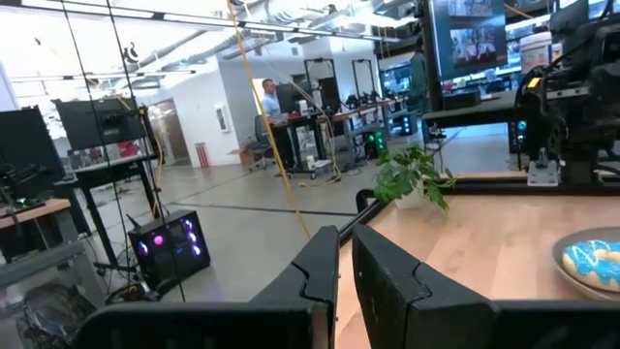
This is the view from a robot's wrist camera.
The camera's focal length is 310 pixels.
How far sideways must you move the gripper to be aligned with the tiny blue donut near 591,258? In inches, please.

right 12.4

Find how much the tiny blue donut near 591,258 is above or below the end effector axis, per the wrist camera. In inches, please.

down 6.2

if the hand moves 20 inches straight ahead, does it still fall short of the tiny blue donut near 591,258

No

